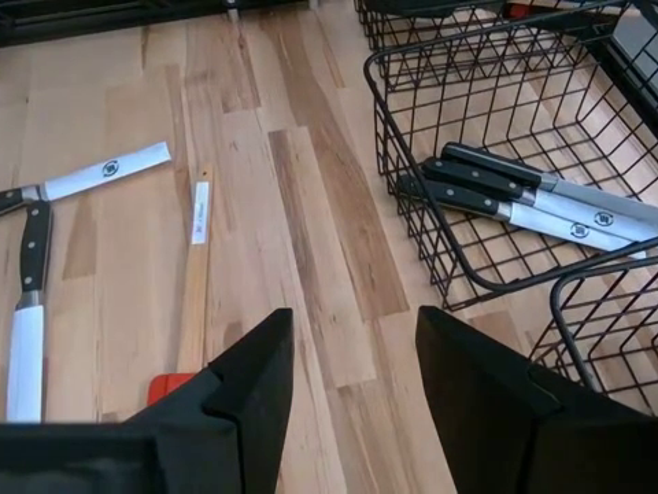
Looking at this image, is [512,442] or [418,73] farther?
[418,73]

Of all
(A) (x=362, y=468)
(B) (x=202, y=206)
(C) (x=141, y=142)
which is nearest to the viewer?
(A) (x=362, y=468)

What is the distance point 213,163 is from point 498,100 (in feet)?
1.069

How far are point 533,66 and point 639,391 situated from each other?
376mm

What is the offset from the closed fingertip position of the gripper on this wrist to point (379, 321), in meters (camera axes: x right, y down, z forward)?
(0.034, 0.045, 0.274)

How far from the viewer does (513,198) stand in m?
0.426

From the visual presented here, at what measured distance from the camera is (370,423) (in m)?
0.344

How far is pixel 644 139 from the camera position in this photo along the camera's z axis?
18.84 inches

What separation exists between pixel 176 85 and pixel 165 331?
0.300 metres

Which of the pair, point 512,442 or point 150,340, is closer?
point 512,442

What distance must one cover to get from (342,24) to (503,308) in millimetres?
409

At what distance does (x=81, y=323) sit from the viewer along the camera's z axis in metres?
0.380

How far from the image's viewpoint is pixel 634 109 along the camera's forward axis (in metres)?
0.498

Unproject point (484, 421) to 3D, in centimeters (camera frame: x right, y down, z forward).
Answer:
(2.5, 2.9, 7.3)

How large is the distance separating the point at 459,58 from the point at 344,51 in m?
0.140

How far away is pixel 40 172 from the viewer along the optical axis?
458 mm

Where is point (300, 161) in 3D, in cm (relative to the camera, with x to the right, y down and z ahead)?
(-3.0, -9.0, 46.6)

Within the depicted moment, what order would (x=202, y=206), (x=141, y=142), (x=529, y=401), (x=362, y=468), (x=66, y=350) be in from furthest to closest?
(x=141, y=142)
(x=202, y=206)
(x=66, y=350)
(x=362, y=468)
(x=529, y=401)

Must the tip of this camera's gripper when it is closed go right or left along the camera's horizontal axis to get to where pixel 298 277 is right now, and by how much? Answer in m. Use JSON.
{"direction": "left", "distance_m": 0.036}

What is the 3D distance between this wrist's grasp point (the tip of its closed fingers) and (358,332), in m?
0.275

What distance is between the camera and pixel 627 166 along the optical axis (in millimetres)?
462

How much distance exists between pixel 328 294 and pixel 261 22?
0.388 m

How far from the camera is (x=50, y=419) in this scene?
0.342 metres

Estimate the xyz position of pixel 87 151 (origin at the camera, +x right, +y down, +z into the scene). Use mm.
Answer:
(-260, -102, 470)

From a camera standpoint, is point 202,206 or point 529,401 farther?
point 202,206

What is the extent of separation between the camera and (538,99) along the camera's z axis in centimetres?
50.8

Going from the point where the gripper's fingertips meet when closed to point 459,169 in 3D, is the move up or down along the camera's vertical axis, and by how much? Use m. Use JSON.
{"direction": "up", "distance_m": 0.094}
